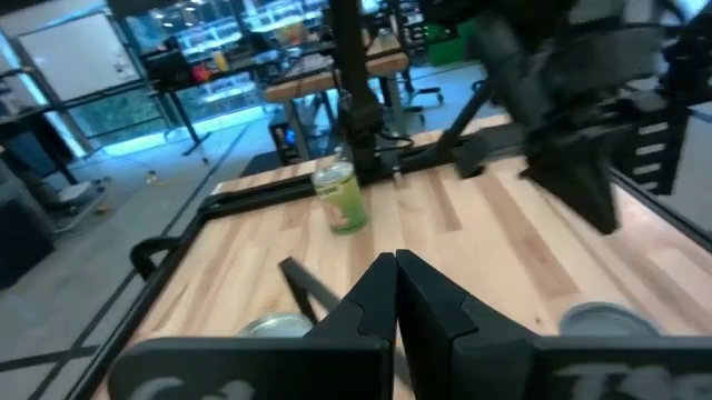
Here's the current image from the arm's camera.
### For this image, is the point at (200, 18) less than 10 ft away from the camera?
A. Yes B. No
B. No

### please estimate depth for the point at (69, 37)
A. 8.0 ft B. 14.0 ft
B. 14.0 ft

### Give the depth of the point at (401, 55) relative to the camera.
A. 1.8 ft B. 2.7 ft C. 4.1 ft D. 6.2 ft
D. 6.2 ft

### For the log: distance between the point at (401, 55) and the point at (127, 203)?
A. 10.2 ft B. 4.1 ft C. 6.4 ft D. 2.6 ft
A. 10.2 ft

